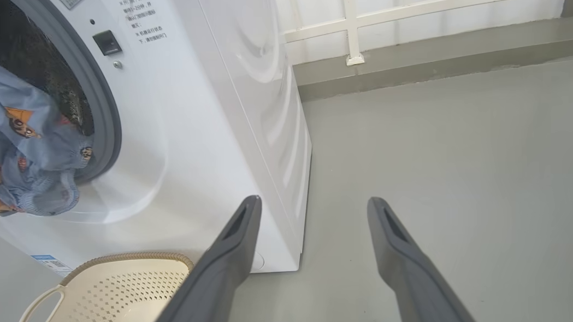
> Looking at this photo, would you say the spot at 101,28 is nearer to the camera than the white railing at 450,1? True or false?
true
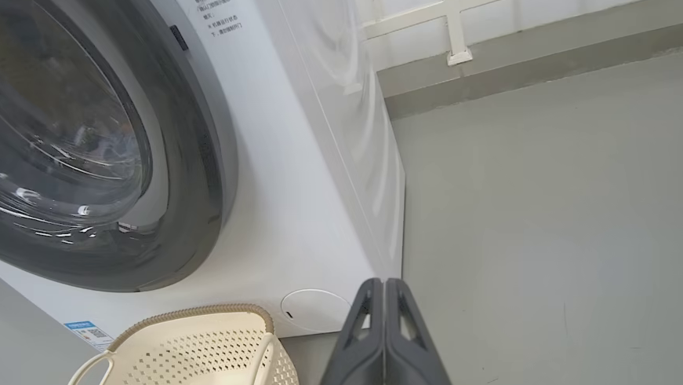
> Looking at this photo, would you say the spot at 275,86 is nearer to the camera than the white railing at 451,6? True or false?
true
